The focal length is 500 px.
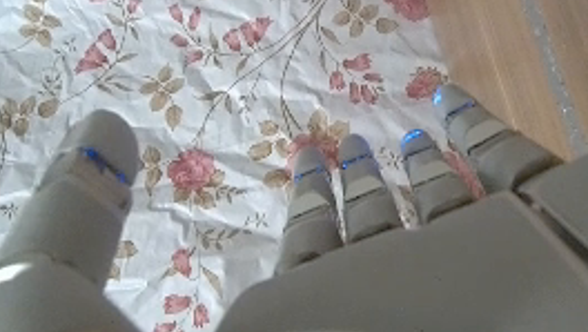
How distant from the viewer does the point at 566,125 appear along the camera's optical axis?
265 millimetres

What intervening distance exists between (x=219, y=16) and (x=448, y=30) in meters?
0.26

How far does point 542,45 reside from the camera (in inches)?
10.52

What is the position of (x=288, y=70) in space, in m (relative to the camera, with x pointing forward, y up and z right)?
(0.543, 0.097, -0.003)

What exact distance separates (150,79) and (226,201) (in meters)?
0.16

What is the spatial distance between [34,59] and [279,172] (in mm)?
313

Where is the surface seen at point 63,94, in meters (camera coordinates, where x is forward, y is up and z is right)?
(0.588, 0.076, -0.251)

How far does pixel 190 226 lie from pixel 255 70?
0.539 feet

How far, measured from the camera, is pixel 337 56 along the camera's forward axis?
0.54 m

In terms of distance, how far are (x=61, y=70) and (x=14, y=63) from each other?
56 millimetres

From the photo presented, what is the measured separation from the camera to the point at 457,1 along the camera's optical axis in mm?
411

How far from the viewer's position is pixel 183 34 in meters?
0.57

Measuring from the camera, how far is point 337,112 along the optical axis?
530mm

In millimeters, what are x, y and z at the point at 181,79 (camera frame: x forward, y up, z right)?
(566, 90, -120)

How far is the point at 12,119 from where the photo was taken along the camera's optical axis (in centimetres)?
58.8

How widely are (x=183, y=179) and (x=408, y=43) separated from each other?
0.27 metres

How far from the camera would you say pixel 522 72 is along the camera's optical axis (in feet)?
1.01

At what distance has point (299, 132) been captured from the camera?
531 millimetres
